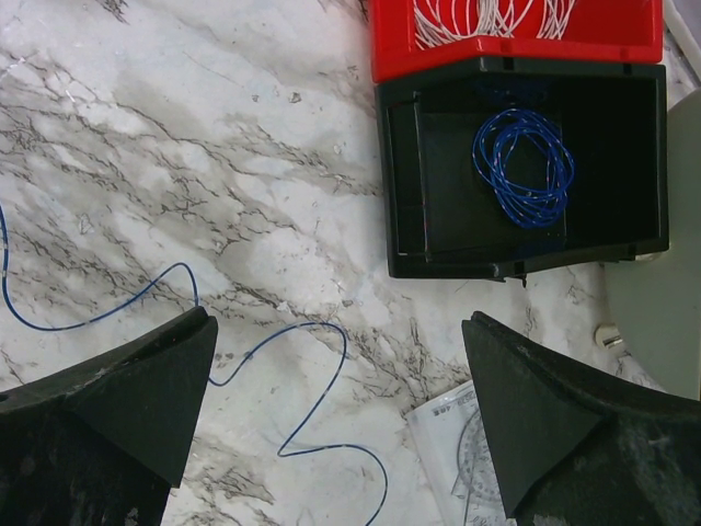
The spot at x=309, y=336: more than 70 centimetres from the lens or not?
No
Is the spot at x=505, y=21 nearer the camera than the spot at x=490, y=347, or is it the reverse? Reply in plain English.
Comparing the spot at x=505, y=21 and the spot at x=490, y=347, the smaller distance from the camera belongs to the spot at x=490, y=347.
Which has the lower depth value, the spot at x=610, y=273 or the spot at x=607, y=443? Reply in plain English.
Of the spot at x=610, y=273 and the spot at x=607, y=443, the camera is closer to the spot at x=607, y=443.
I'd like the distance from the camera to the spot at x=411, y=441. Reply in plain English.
From the viewpoint of this photo, the spot at x=411, y=441 is 31.5 centimetres away.
